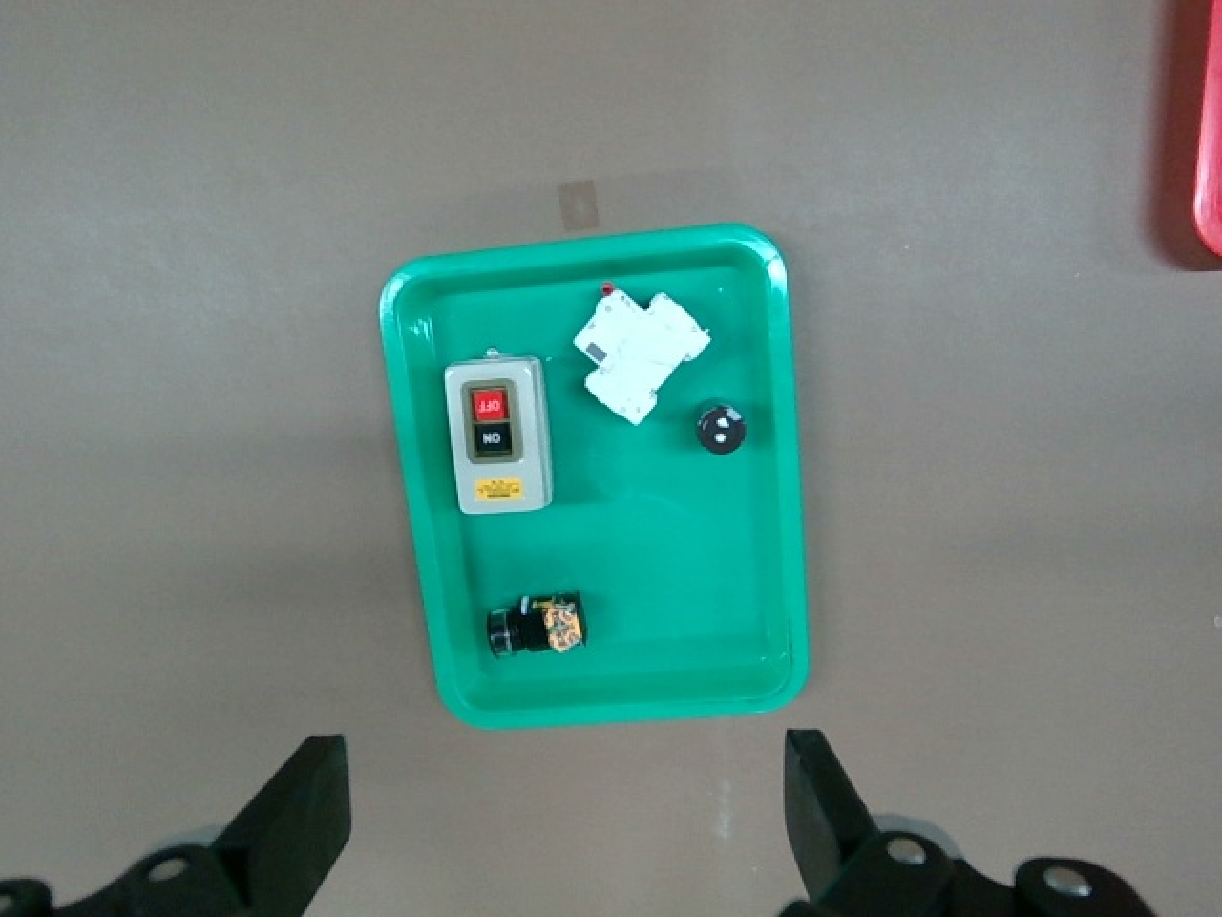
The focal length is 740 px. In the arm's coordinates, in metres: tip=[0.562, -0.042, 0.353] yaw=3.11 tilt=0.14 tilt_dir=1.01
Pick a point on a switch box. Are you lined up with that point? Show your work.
Switch box: pixel (493, 392)
Spot straight below the gripper: (639, 447)
Error right in the picture ~ -0.088 m
Error up in the picture ~ 0.044 m
Picture right, in the arm's axes = (cos(yaw), sin(yaw)) = (cos(3.11), sin(3.11)) = (-1.000, 0.032)
Picture up, in the arm's axes = (-sin(yaw), cos(yaw)) = (-0.032, -1.000)
Move = error right * picture right + error up * picture up = -0.088 * (-1.000, 0.032) + 0.044 * (-0.032, -1.000) = (0.087, -0.047) m
Target = tip + move = (0.562, -0.042) + (0.087, -0.047) = (0.649, -0.089) m
Distance to move = sqrt(0.087**2 + (-0.047)**2) = 0.099 m
Lined up (within 0.02 m)? 0.099 >= 0.02, so no
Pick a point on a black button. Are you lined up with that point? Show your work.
Black button: pixel (493, 440)
Spot straight below the gripper: (639, 447)
Error right in the picture ~ -0.089 m
Error up in the picture ~ 0.014 m
Picture right, in the arm's axes = (cos(yaw), sin(yaw)) = (cos(3.11), sin(3.11)) = (-1.000, 0.032)
Picture up, in the arm's axes = (-sin(yaw), cos(yaw)) = (-0.032, -1.000)
Move = error right * picture right + error up * picture up = -0.089 * (-1.000, 0.032) + 0.014 * (-0.032, -1.000) = (0.089, -0.017) m
Target = tip + move = (0.562, -0.042) + (0.089, -0.017) = (0.651, -0.059) m
Distance to move = sqrt(0.089**2 + (-0.017)**2) = 0.091 m
Lined up (within 0.02 m)? 0.091 >= 0.02, so no
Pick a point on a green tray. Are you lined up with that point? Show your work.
Green tray: pixel (676, 539)
Spot straight below the gripper: (639, 447)
Error right in the picture ~ 0.026 m
Error up in the picture ~ -0.067 m
Picture right, in the arm's axes = (cos(yaw), sin(yaw)) = (cos(3.11), sin(3.11)) = (-1.000, 0.032)
Picture up, in the arm's axes = (-sin(yaw), cos(yaw)) = (-0.032, -1.000)
Move = error right * picture right + error up * picture up = 0.026 * (-1.000, 0.032) + (-0.067) * (-0.032, -1.000) = (-0.024, 0.068) m
Target = tip + move = (0.562, -0.042) + (-0.024, 0.068) = (0.538, 0.026) m
Distance to move = sqrt((-0.024)**2 + 0.068**2) = 0.072 m
Lined up (within 0.02 m)? 0.072 >= 0.02, so no
